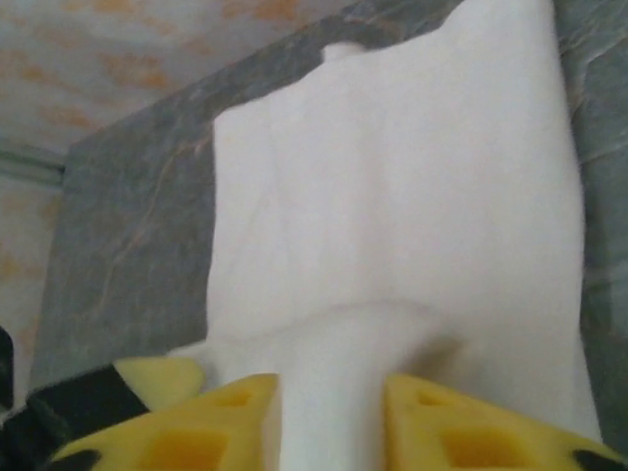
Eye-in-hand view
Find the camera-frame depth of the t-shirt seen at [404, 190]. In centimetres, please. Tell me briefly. Around 21.3 centimetres.
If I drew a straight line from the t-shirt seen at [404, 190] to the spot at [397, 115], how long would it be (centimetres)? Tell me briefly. Straight line: 3.6 centimetres.
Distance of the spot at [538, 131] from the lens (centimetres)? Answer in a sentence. The depth is 17.4 centimetres.
